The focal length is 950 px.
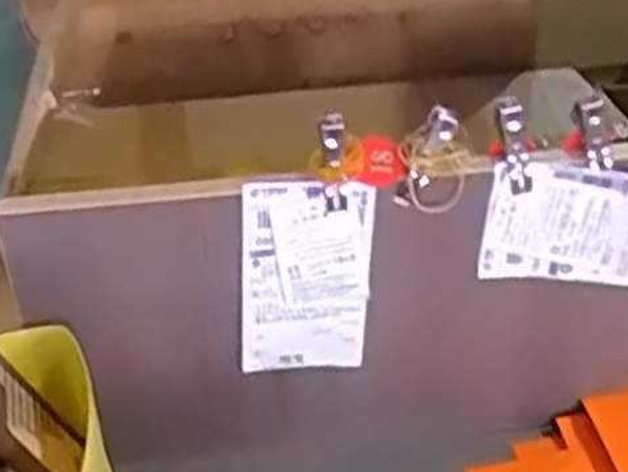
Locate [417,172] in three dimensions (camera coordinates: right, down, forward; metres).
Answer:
(0.058, -0.036, 0.534)

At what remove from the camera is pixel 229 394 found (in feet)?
1.993

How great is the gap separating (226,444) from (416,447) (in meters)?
0.125

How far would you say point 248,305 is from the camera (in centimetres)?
57.1

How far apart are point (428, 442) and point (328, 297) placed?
4.91 inches

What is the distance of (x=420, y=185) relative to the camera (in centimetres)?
53.6

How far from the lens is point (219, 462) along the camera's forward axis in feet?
2.074

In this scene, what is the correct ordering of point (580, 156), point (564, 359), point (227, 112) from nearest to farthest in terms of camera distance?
point (580, 156) < point (564, 359) < point (227, 112)

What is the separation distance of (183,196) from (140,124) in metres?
0.384

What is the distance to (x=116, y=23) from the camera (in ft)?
2.996

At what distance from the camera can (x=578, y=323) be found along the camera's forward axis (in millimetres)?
596

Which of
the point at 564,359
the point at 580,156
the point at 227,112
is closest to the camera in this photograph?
the point at 580,156

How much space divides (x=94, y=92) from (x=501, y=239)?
1.896ft

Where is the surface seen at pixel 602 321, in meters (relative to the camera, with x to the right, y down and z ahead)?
(0.182, 0.054, 0.598)

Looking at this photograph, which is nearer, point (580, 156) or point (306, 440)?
point (580, 156)

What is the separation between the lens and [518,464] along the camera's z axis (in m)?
0.608

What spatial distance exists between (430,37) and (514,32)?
87mm

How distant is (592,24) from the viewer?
200.5 centimetres

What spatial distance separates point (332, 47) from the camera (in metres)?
0.961

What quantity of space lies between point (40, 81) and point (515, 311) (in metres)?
0.321

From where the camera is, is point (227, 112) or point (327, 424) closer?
point (327, 424)

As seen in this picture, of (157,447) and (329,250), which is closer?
(329,250)

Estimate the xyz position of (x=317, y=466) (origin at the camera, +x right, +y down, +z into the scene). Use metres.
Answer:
(0.003, 0.152, 0.625)
